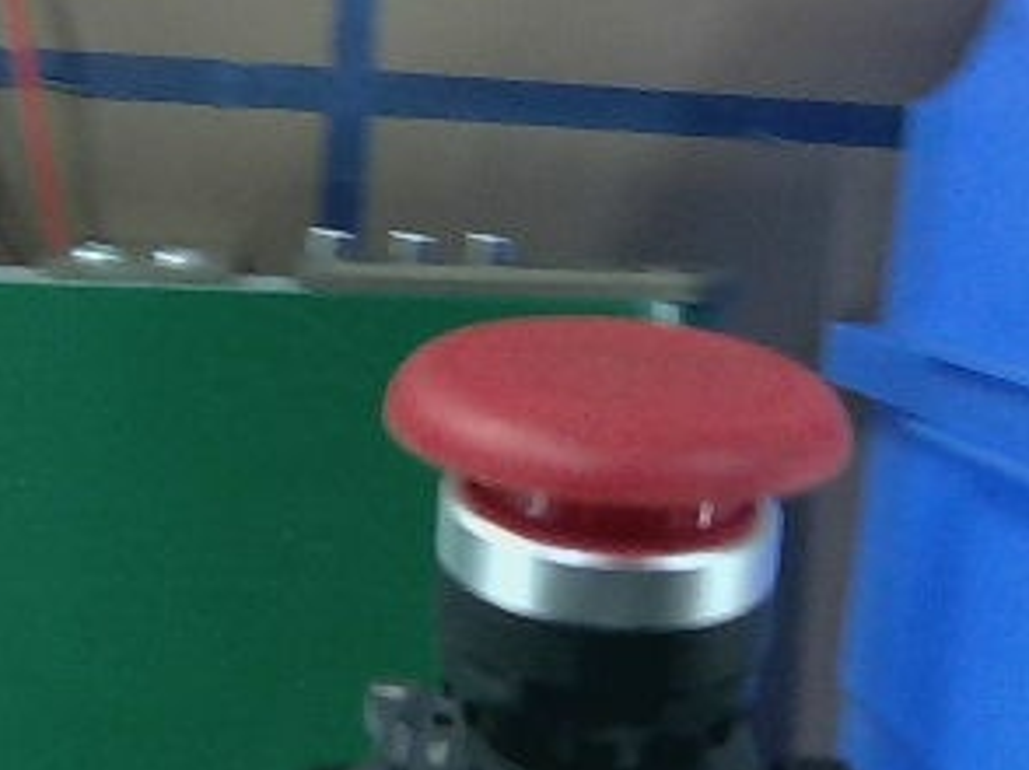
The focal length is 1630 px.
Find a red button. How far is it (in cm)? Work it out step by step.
Position in the image: (673, 421)
Opposite edges: (386, 409), (847, 427)
Size in pixels = sqrt((847 - 386)^2 + (427 - 409)^2) = 461 px
True size ≈ 4.1 cm
Depth = focal length * true size / size in pixels = 1630 * 4.1 / 461 = 14.5 cm
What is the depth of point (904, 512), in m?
0.338
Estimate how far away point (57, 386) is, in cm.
28.1
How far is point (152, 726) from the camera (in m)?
0.288
